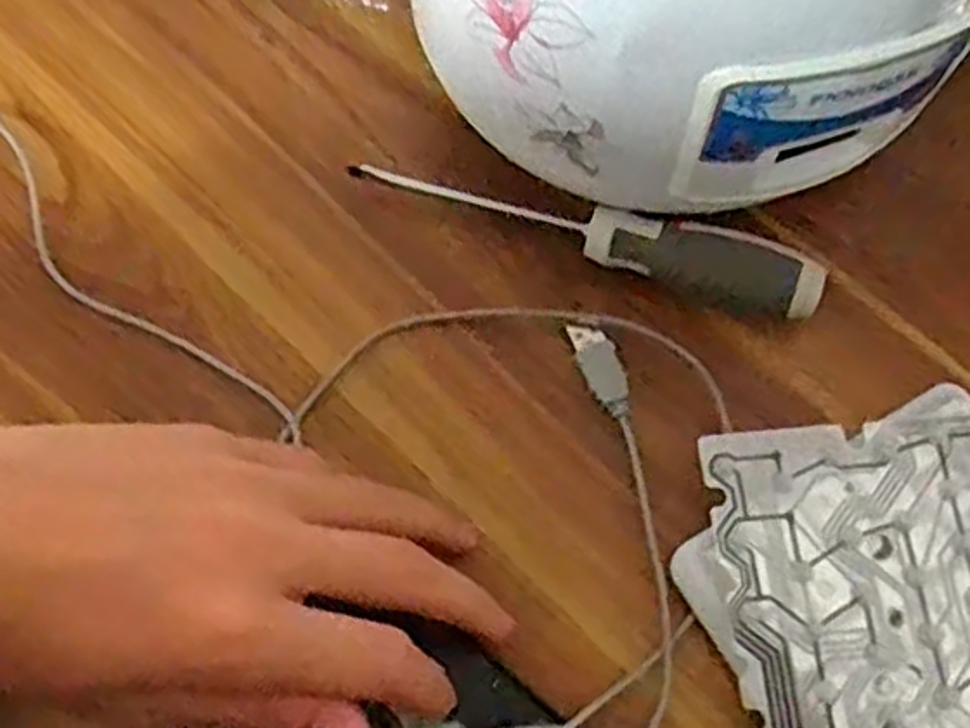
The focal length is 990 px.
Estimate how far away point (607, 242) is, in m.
0.368
